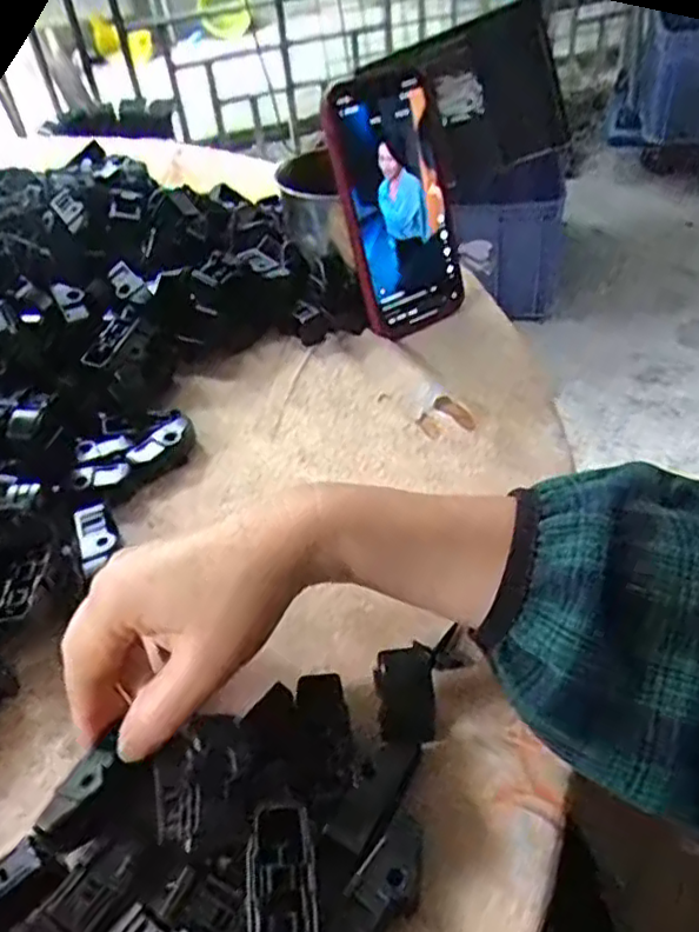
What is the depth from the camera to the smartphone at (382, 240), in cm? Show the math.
Edge pixels: (370, 74), (416, 332)
Actual size parallel to the image plane ≈ 17.1 cm
Size in the image = √((416 - 370)² + (332 - 74)²) = 262 px
Focal length ≈ 740 px
Depth = focal length · actual size / size in the image = 740 · 17.1 / 262 = 48.3 cm
